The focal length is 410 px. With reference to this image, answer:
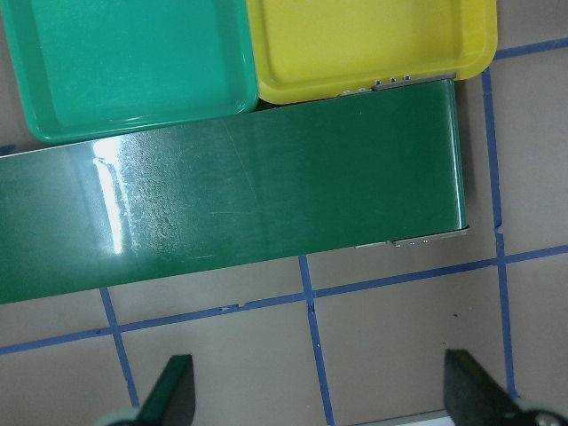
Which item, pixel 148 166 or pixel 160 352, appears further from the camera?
pixel 160 352

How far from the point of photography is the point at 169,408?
0.116 m

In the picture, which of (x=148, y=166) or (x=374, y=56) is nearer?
(x=148, y=166)

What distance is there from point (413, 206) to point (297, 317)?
7.99 inches

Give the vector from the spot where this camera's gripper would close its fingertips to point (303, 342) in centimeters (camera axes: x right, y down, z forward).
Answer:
(1.0, 10.4, 36.1)

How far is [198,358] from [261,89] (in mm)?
340

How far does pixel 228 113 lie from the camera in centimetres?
43.8

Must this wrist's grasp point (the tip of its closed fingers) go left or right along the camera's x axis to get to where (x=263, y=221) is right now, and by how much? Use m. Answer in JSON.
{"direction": "left", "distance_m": 0.035}

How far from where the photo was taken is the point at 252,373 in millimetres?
529

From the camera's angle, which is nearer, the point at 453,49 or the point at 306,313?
the point at 453,49

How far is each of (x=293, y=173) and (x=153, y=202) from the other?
0.143 meters

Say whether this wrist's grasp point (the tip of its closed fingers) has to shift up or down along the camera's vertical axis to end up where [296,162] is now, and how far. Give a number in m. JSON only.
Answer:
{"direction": "up", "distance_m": 0.109}

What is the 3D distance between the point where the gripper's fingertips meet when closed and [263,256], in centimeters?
26.6

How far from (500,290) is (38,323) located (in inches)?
22.72

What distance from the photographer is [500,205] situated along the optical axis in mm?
490

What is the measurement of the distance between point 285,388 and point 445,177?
33.1cm

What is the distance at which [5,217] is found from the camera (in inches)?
16.29

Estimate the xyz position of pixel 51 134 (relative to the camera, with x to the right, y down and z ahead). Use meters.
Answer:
(-0.256, -0.087, 0.450)

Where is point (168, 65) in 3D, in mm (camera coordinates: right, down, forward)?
(-128, -163, 451)

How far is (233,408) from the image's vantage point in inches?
21.22

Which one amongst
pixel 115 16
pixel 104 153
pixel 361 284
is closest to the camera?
pixel 104 153

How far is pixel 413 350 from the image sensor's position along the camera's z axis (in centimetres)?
52.6

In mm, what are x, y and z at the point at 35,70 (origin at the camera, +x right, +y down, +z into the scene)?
(-271, -156, 443)

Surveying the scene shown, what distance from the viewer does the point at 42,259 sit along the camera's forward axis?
0.422 meters

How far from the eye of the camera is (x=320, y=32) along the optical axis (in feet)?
1.470

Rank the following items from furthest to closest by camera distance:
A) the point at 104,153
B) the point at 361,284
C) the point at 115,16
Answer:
the point at 361,284 → the point at 115,16 → the point at 104,153

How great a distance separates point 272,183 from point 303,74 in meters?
0.135
